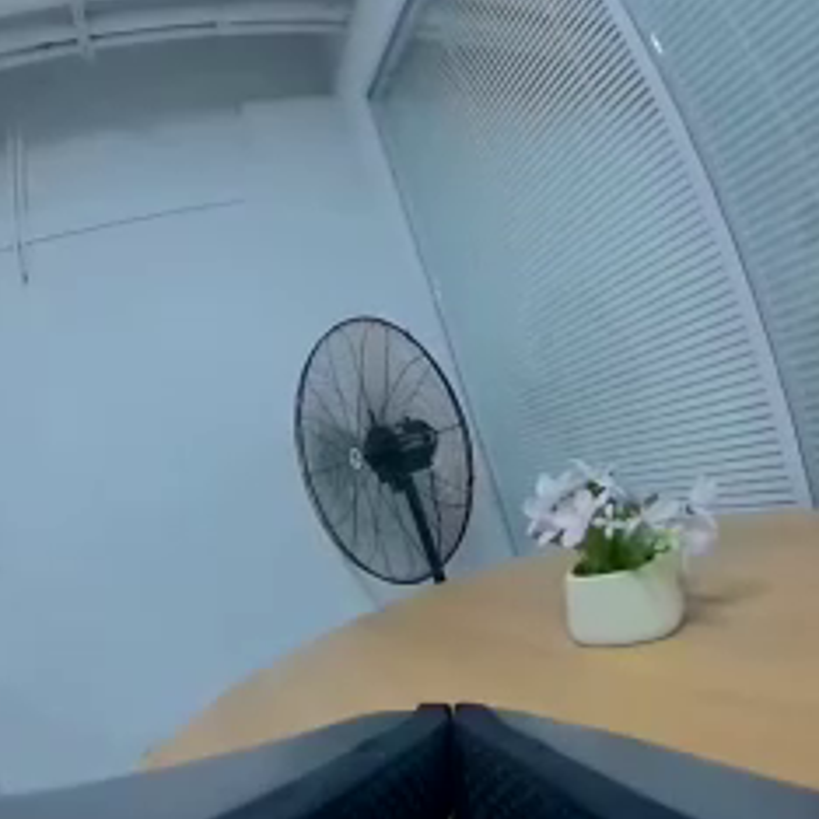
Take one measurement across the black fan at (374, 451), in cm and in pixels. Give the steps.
True size ~ 48.5 cm
Edge pixels: (304, 461), (467, 440)
Size in the image = sqrt((467 - 304)**2 + (461 - 440)**2) = 164 px
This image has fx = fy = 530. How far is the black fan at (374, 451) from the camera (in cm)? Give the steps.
Depth = focal length * true size / size in the image = 530 * 48.5 / 164 = 156.7 cm
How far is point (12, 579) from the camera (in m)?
1.410
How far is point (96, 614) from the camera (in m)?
1.486
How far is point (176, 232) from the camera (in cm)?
173.1
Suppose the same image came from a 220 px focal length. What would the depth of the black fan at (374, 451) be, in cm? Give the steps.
Depth = focal length * true size / size in the image = 220 * 48.5 / 164 = 65.1 cm
